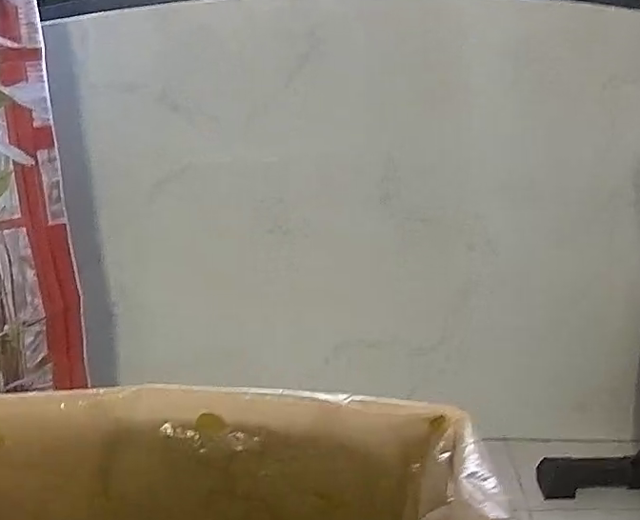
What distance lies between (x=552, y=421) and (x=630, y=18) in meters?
0.912

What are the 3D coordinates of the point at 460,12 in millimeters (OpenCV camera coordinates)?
(305, -509, 1384)

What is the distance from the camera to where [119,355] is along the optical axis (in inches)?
62.85

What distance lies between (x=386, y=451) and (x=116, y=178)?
1.356 meters

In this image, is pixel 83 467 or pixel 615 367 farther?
pixel 615 367

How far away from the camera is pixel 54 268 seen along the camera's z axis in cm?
128.9

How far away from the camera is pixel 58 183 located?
1.289m

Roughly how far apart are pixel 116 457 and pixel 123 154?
4.313 feet

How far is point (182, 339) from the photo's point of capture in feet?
5.202

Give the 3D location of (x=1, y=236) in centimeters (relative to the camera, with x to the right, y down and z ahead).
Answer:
(-56.0, -5.6, 117.9)

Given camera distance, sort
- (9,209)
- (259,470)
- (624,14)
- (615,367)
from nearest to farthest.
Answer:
(259,470), (9,209), (624,14), (615,367)

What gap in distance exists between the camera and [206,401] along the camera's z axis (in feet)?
0.841

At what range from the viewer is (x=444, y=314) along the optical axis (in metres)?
1.539

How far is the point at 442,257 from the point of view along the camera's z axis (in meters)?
1.509

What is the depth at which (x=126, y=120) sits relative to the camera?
1463 mm

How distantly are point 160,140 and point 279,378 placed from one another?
590mm

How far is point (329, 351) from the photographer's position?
1574 mm

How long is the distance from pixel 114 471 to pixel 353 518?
92 mm

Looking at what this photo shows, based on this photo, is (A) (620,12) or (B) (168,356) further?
(B) (168,356)

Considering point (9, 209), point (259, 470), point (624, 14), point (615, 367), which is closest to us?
point (259, 470)

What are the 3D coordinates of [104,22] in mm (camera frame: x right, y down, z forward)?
(-427, -523, 1415)

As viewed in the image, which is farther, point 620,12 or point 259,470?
point 620,12

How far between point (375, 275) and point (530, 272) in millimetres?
342
